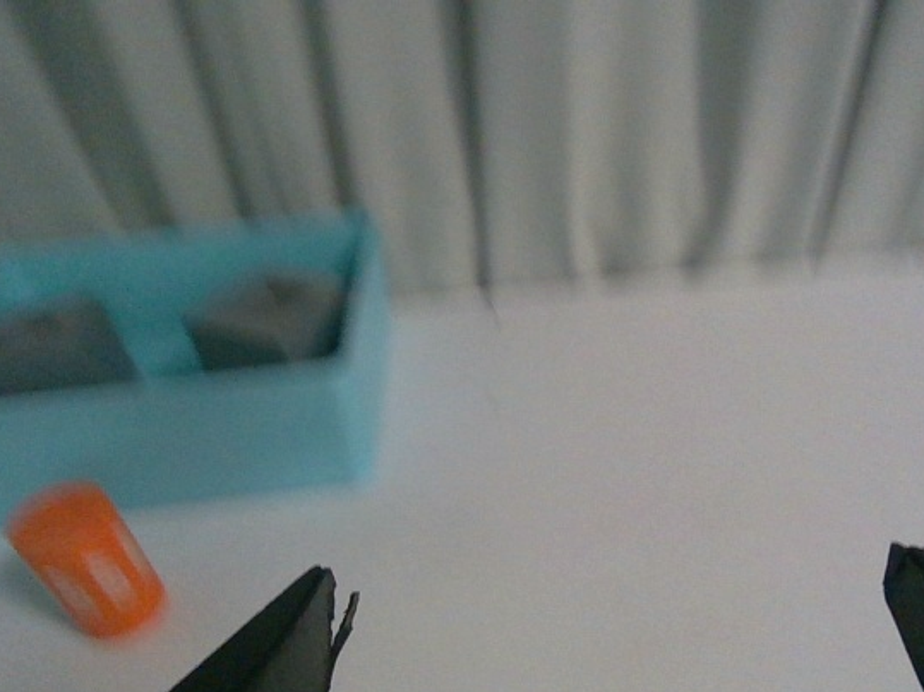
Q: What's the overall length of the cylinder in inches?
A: About 3.6 inches.
